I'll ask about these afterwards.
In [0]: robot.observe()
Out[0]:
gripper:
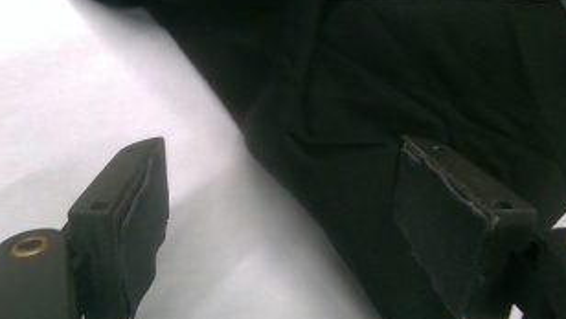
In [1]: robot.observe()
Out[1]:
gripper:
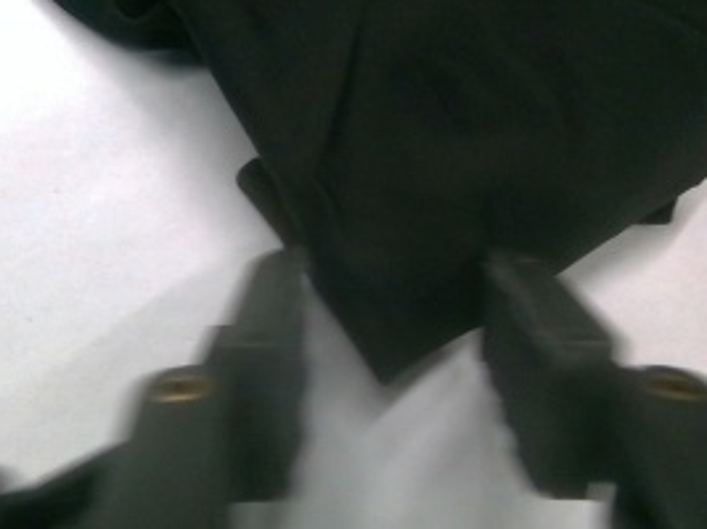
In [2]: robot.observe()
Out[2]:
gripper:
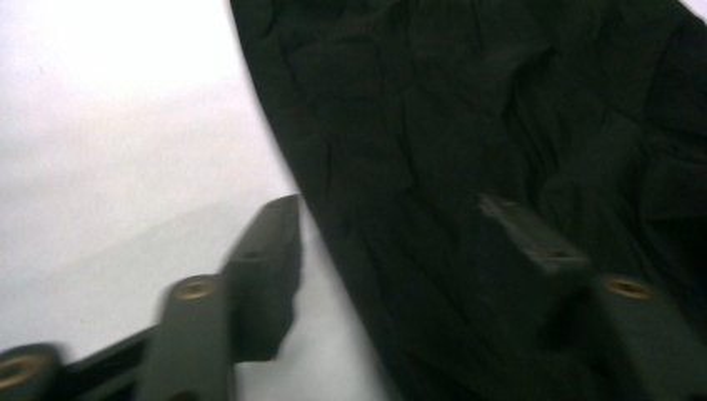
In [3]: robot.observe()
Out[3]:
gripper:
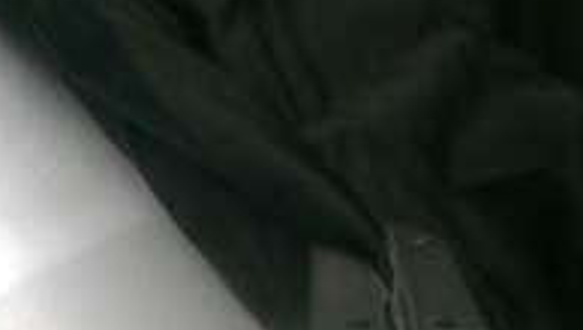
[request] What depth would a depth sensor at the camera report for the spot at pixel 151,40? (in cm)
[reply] 14.2
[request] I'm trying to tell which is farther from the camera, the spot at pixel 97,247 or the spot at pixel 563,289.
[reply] spot at pixel 563,289
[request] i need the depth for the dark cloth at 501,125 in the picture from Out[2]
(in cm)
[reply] 16.5
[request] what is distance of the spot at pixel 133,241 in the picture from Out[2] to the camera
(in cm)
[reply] 11.3
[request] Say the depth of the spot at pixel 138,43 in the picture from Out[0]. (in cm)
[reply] 15.2
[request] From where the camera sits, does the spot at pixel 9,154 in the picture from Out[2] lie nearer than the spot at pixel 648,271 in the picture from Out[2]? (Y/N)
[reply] Y.
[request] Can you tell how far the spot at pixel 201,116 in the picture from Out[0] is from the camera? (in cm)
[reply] 14.7
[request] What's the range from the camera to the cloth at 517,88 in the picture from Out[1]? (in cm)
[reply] 9.7
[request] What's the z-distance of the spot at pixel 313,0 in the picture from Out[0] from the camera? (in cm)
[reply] 14.1
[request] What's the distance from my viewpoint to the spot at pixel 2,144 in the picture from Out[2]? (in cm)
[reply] 11.5
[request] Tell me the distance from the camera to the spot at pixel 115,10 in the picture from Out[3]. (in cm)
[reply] 14.2
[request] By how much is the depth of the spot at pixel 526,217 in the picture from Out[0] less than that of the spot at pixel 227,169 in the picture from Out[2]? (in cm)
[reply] 6.3
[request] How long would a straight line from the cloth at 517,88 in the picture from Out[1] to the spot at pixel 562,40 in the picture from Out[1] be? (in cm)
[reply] 1.1
